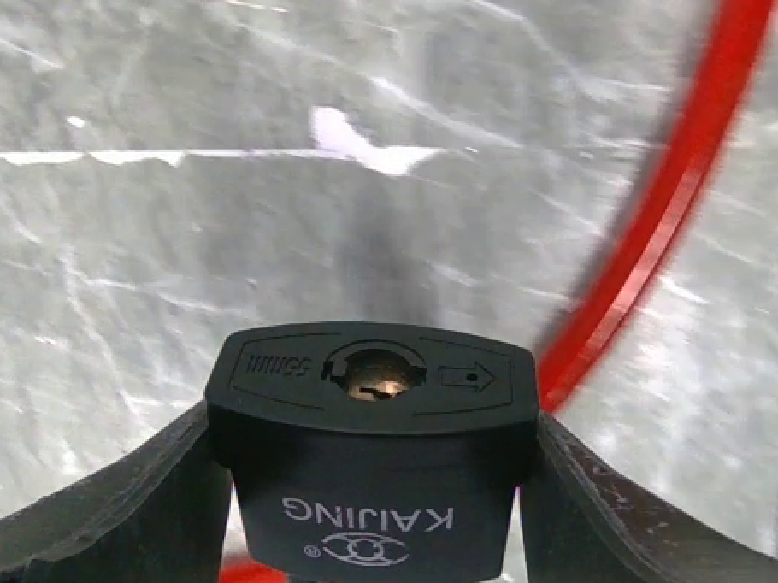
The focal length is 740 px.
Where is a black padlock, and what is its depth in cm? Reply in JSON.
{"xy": [371, 416], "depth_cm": 11.7}
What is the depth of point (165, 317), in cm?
19.9
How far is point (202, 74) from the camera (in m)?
0.183
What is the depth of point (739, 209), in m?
0.194
